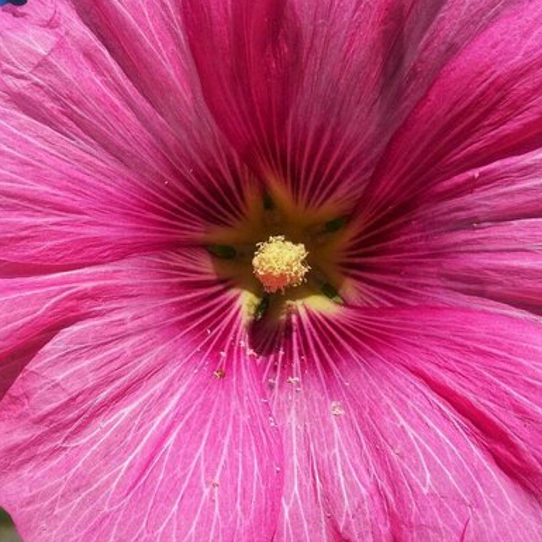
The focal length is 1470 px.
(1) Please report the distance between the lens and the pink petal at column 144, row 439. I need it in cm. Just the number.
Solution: 19.4
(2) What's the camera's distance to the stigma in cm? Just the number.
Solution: 21.6
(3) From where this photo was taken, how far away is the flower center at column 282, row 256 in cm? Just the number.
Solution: 21.7
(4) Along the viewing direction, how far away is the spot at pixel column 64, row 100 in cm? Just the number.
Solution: 19.9
